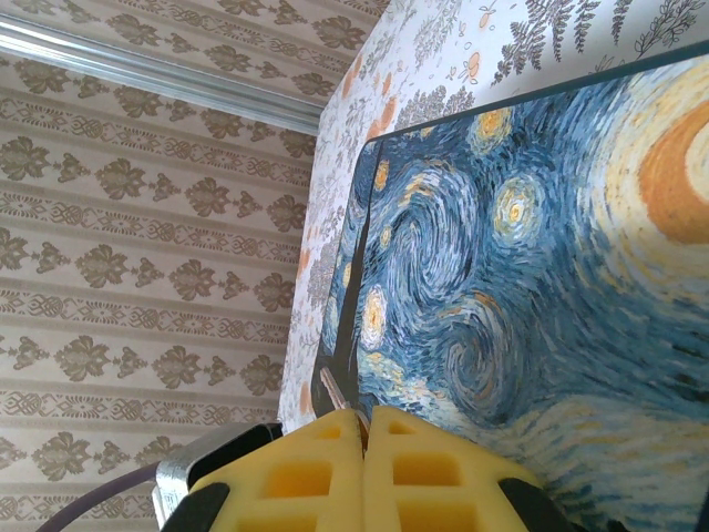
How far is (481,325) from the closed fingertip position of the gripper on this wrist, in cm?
3.4

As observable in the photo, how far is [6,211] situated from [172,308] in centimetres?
27.4

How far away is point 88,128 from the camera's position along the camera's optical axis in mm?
678

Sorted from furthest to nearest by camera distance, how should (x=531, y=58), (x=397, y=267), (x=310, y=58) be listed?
(x=310, y=58) → (x=531, y=58) → (x=397, y=267)

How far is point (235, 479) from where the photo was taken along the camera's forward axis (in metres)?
0.07

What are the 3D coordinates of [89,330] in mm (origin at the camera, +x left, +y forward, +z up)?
(410, 654, -99)

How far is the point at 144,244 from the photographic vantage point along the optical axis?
2.268ft

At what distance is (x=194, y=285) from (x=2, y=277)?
10.39 inches

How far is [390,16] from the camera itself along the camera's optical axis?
1.458 ft

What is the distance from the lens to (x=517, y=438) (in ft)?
0.26

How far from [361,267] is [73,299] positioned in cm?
65.2

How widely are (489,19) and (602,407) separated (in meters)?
0.26

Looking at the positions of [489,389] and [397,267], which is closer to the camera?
[489,389]

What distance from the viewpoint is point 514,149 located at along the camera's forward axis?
0.313 ft

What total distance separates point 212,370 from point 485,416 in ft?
2.25

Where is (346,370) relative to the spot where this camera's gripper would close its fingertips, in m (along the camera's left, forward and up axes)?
(0.006, 0.069, -0.004)

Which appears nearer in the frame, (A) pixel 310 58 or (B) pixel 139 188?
(A) pixel 310 58

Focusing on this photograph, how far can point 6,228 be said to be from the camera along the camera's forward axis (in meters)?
0.63

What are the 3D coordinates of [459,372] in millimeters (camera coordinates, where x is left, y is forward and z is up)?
(-23, 100, -25)

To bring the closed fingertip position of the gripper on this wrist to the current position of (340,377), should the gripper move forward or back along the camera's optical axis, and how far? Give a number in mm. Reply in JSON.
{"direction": "forward", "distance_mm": 74}

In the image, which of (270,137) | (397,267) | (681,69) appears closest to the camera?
(681,69)

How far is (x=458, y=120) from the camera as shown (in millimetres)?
121

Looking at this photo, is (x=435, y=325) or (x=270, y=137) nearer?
(x=435, y=325)

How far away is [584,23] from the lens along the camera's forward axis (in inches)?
7.21

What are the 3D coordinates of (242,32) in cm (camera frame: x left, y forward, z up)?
(16.3, 60.6, 32.9)

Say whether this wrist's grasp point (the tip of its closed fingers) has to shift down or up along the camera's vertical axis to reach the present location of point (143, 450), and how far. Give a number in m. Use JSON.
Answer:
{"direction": "down", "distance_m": 0.250}

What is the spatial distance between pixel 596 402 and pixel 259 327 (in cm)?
70.7
